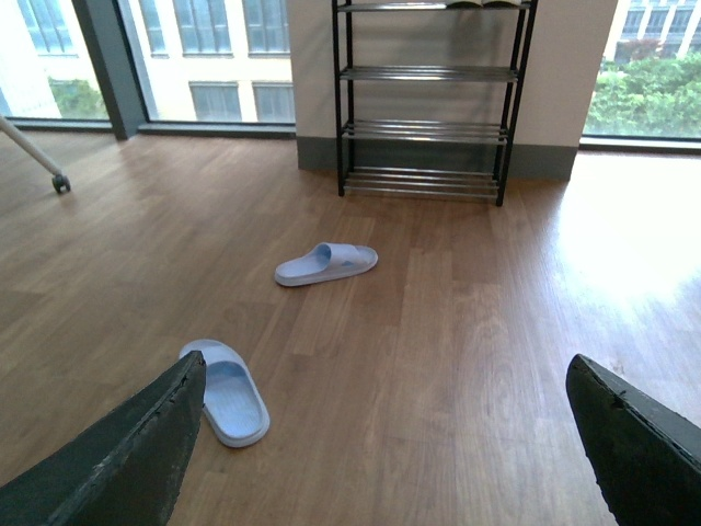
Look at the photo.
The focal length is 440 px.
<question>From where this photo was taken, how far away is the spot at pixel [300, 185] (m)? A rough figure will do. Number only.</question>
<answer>1.49</answer>
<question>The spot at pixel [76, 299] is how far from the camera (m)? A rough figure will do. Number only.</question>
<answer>0.98</answer>
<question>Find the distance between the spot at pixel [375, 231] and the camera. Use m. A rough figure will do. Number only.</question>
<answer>1.21</answer>
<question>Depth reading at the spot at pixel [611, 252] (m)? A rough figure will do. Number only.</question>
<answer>1.10</answer>
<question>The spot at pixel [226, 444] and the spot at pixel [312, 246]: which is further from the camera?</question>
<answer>spot at pixel [312, 246]</answer>
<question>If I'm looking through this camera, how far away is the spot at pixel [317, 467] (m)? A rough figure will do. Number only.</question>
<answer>0.63</answer>
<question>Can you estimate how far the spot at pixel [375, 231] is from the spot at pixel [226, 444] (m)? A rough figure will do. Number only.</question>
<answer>0.72</answer>
